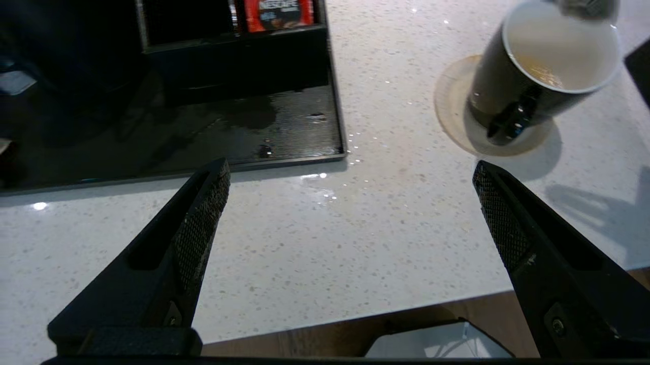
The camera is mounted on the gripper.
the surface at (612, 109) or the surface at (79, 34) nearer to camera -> surface at (79, 34)
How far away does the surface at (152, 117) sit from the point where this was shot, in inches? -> 13
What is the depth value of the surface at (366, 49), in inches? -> 14
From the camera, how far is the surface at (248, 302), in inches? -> 11
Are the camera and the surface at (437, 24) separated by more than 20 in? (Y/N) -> N
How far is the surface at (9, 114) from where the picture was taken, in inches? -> 13
